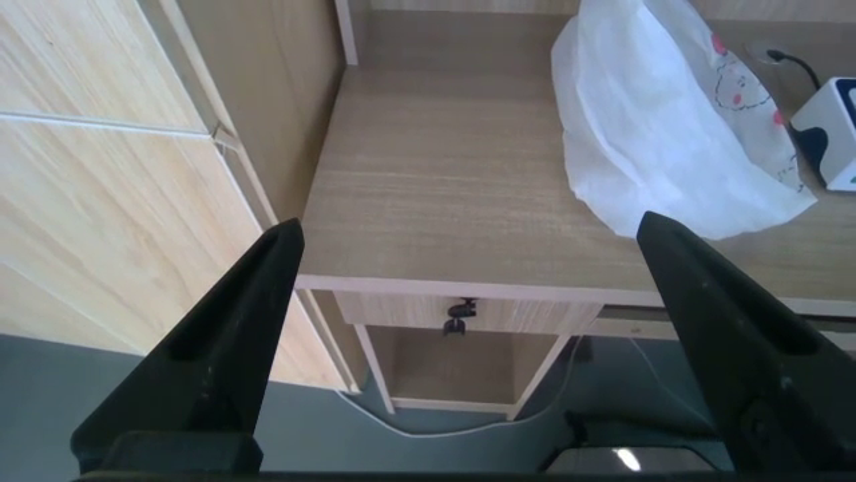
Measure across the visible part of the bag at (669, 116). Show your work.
Physical span ≈ 21.6 cm
Edges: (564, 132), (774, 102)
Apparent span = √((774 − 564)² + (132 − 102)²) = 212 px
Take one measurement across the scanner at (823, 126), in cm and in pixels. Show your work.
Physical span ≈ 10.6 cm
Edges: (823, 85), (823, 184)
Apparent span = 184 − 85 = 99 px
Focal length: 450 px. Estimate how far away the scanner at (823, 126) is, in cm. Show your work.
Distance = focal length × physical span / apparent span = 450 × 10.6 / 99 = 48.2 cm
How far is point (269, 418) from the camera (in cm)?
102.4
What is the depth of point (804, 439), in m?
0.072
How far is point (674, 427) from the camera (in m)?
0.989
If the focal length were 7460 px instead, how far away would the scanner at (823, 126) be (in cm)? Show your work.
Distance = focal length × physical span / apparent span = 7460 × 10.6 / 99 = 798.7 cm
